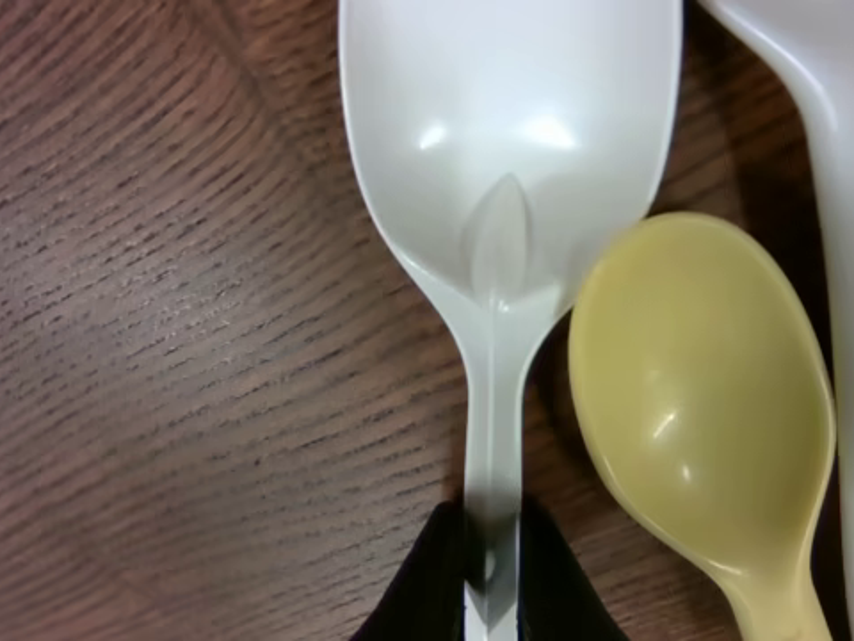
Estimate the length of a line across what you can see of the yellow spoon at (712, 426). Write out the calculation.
Actual size: about 3.3 cm
Opposite edges: (580, 426), (833, 426)
Size in pixels = 833 - 580 = 253 px
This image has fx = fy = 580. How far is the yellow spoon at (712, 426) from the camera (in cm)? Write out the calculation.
Distance from the camera = focal length * actual size / size in pixels = 580 * 3.3 / 253 = 7.6 cm
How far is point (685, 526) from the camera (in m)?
0.081
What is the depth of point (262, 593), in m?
0.105
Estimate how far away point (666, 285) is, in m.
0.071
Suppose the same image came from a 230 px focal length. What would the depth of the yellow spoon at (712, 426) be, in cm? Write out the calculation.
Distance from the camera = focal length * actual size / size in pixels = 230 * 3.3 / 253 = 3.0 cm
